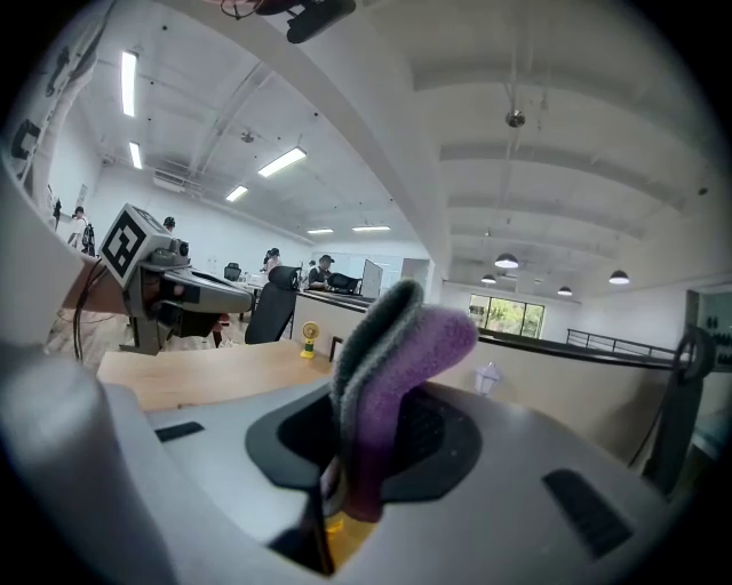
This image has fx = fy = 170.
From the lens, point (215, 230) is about 3.8 m away.
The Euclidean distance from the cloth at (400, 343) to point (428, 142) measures 3.1 m.
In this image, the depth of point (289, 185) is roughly 3.9 m.
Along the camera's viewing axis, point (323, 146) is 2.6 m out.
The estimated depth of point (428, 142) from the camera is 2.1 m.
